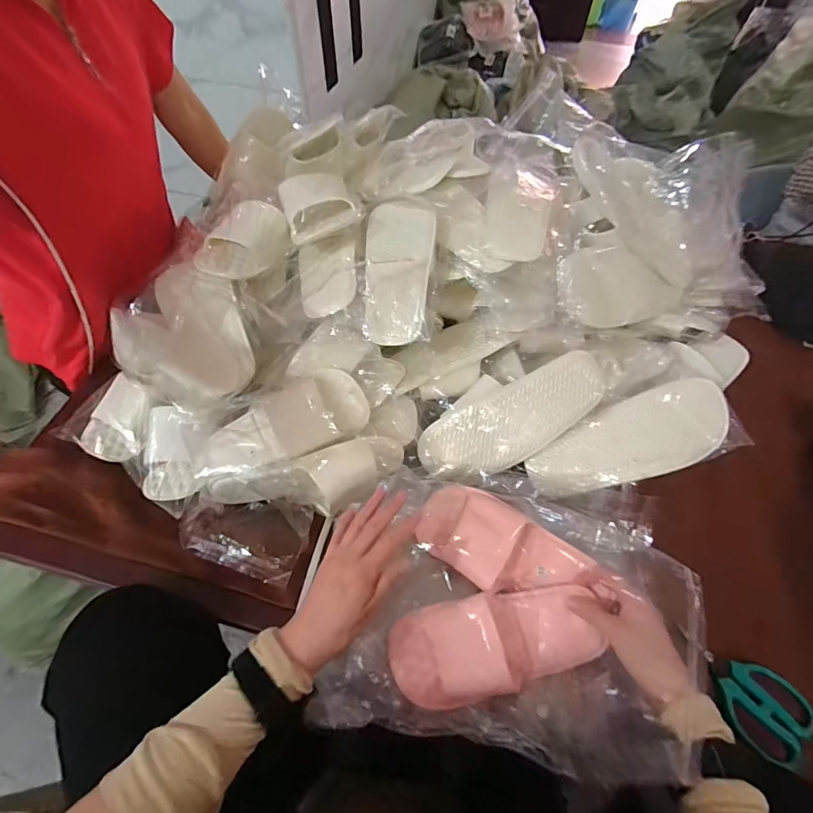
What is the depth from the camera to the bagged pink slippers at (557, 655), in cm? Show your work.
Edges: (342, 654), (725, 735)
Real size across the line of sight ≈ 41.2 cm
Size in pixels = sqrt((725 - 342)^2 + (735 - 654)^2) = 391 px
Focal length ≈ 420 px
Distance = focal length * real size / size in pixels = 420 * 41.2 / 391 = 44.3 cm
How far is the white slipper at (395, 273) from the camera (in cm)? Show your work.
Edges: (401, 200), (397, 346)
Real size across the line of sight ≈ 19.5 cm
Size in pixels = sqrt((401 - 397)^2 + (346 - 200)^2) = 146 px
Distance = focal length * real size / size in pixels = 420 * 19.5 / 146 = 56.1 cm
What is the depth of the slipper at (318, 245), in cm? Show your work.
Edges: (314, 173), (342, 309)
Real size across the line of sight ≈ 19.7 cm
Size in pixels = sqrt((342 - 314)^2 + (309 - 173)^2) = 139 px
Distance = focal length * real size / size in pixels = 420 * 19.7 / 139 = 59.5 cm
